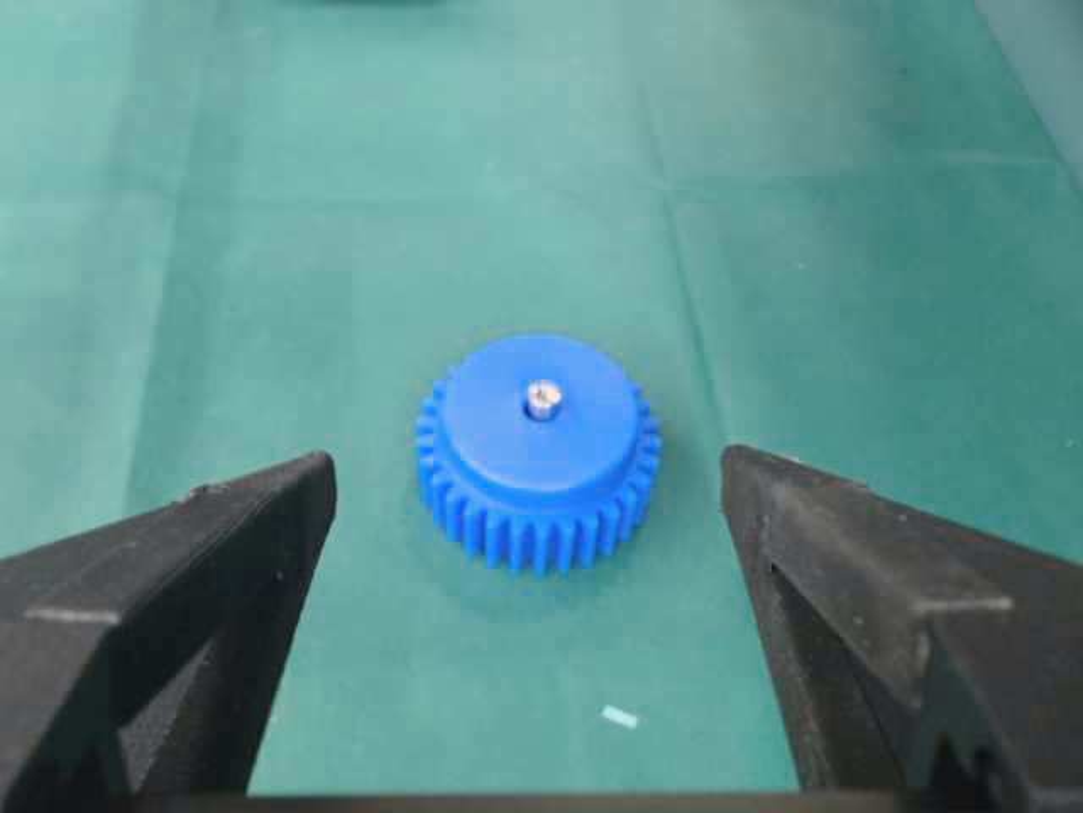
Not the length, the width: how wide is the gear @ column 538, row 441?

Around 8.9 centimetres

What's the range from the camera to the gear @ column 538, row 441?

Around 38.8 centimetres

